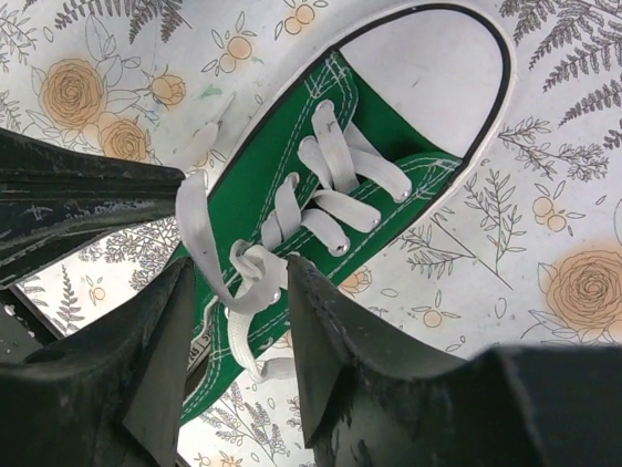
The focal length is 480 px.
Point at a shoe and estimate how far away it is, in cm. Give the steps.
Location: (363, 143)
Endpoints: (244, 139), (375, 254)
Apparent size = sqrt((375 - 244)^2 + (254 - 139)^2) = 174 px
Physical size: about 8.0 cm
Distance = focal length * physical size / apparent size = 480 * 8.0 / 174 = 22.1 cm
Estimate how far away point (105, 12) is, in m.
0.260
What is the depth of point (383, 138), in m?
0.200
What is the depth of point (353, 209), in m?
0.191
